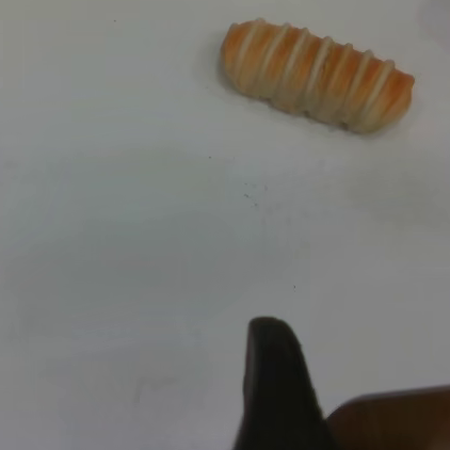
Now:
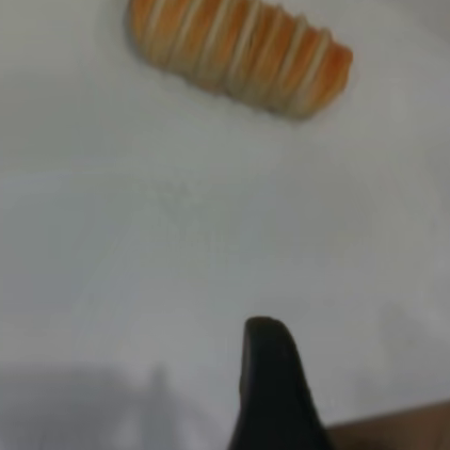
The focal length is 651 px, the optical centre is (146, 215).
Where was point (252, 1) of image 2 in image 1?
[323, 40]
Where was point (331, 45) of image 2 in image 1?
[393, 71]
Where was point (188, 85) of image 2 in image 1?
[272, 113]
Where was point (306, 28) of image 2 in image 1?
[371, 58]
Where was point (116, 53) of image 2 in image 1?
[212, 91]
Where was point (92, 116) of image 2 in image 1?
[192, 136]
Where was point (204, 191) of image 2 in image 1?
[288, 191]
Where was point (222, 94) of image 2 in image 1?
[302, 118]
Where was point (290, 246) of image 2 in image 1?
[368, 235]
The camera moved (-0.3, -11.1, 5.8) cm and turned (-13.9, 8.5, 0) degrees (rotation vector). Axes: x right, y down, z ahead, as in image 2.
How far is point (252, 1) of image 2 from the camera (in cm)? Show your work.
In image 1: (323, 40)
Lens distortion: small
With the camera's turn undone = (323, 40) rotated by (13.9, -8.5, 0) degrees = (235, -137)
Parallax in y = -137 − 1 = -138 px
Pixels from centre = -137 − 215 = -352 px
Depth = (focal length × move down − pixels from centre × move ahead) / parallax = (651 × (-11.1) − (-352) × 5.8) / (-138) = (-7226.1 − (-2041.6)) / (-138) = -5184.5 / (-138) = 37.6 cm
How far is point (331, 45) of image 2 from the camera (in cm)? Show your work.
In image 1: (393, 71)
Lens distortion: small
With the camera's turn undone = (393, 71) rotated by (13.9, -8.5, 0) degrees = (304, -97)
Parallax in y = -97 − 45 = -142 px
Pixels from centre = -97 − 215 = -312 px
Depth = (focal length × move down − pixels from centre × move ahead) / parallax = (651 × (-11.1) − (-312) × 5.8) / (-142) = (-7226.1 − (-1809.6)) / (-142) = -5416.5 / (-142) = 38.1 cm
